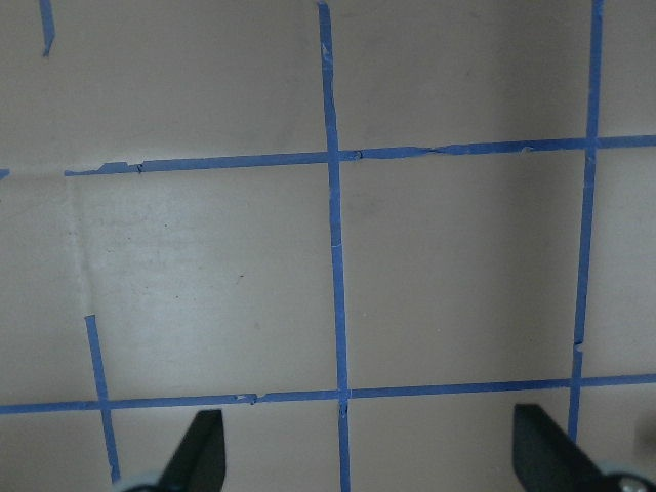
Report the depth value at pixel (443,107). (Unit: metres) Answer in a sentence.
The camera is 0.432 m from pixel (443,107).
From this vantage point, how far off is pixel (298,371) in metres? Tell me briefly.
About 0.485 m from the camera.
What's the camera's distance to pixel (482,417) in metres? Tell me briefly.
Somewhere near 0.496 m.
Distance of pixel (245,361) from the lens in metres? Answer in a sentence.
The depth is 0.482 m.
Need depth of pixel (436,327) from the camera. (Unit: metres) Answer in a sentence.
That's 0.475 m.
